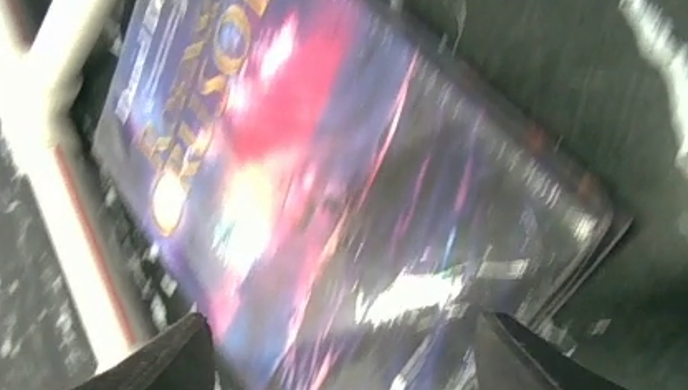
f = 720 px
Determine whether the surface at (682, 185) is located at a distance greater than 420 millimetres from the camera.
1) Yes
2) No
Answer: 2
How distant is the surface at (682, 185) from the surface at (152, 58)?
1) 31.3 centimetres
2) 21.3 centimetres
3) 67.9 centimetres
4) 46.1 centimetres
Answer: 2
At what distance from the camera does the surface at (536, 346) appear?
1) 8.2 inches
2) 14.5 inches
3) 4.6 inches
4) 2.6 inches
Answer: 3
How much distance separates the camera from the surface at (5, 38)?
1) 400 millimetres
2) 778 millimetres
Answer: 1
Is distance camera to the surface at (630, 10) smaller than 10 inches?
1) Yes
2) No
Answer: 1
